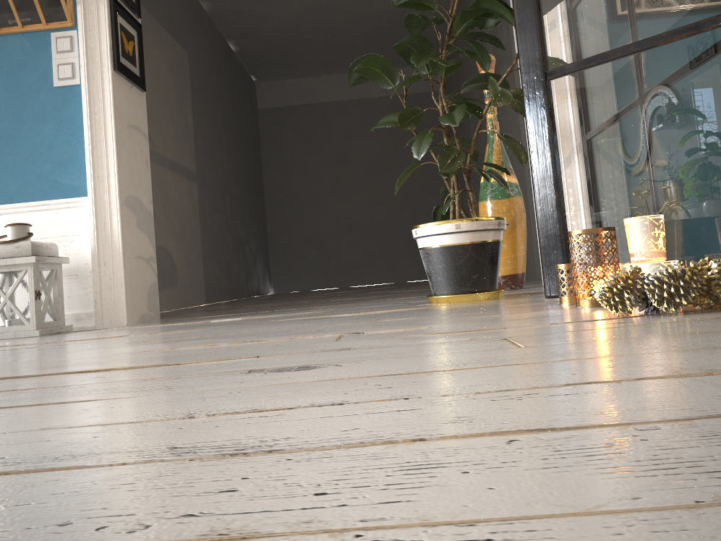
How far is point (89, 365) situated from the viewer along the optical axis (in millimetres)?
1196

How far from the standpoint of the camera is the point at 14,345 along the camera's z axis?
6.89 ft

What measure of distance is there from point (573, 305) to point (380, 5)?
5.82 m

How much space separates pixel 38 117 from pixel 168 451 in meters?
2.89

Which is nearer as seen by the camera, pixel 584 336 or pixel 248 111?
pixel 584 336

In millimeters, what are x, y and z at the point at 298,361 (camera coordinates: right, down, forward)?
(-97, 141, 1012)

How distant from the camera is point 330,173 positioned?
8.89 m

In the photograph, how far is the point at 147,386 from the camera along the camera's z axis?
2.90ft

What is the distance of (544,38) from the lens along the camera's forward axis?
1842mm

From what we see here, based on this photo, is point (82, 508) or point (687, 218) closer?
point (82, 508)

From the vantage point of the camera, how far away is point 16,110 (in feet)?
9.61

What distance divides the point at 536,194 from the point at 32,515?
5.59ft

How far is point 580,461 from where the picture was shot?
398 millimetres

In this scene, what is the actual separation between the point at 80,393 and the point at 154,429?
1.07ft

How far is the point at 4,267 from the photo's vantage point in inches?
102

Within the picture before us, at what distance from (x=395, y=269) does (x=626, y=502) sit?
8.53 metres

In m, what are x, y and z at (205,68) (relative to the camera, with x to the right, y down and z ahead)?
(-1.55, -2.02, 6.27)

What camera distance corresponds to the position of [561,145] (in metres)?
1.83

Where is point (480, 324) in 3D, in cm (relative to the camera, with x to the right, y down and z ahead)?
(25, 11, 137)

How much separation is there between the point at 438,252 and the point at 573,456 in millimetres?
1915

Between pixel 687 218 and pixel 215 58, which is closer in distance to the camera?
pixel 687 218

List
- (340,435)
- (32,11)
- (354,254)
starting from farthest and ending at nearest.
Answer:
1. (354,254)
2. (32,11)
3. (340,435)

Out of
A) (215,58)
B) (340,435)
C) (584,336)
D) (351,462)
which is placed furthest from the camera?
(215,58)
